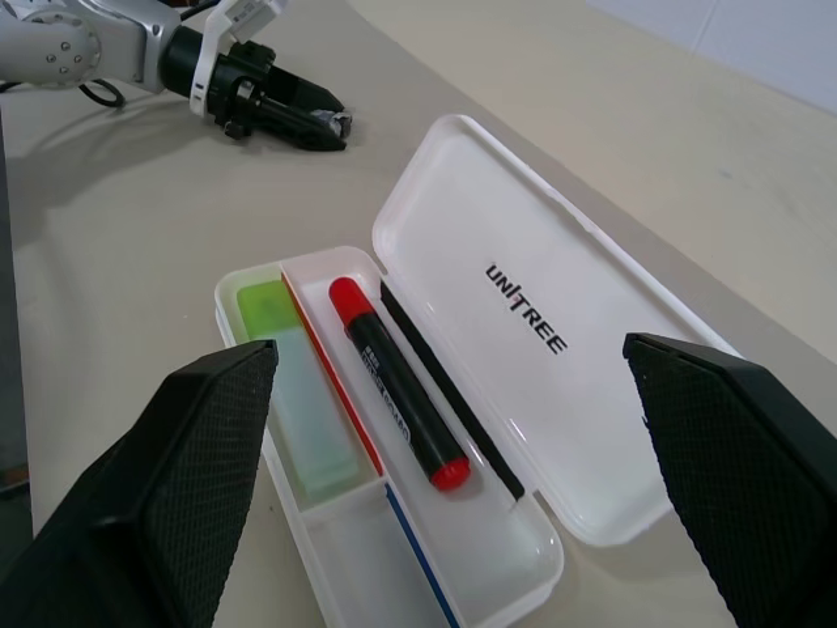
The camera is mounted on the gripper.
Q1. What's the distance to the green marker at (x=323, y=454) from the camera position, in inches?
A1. Approximately 9.0 in

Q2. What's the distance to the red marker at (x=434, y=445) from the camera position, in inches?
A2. Approximately 8.6 in

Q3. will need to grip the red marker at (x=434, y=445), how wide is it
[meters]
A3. Approximately 0.018 m

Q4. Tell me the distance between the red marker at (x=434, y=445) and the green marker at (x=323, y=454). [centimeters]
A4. Approximately 5.0 cm

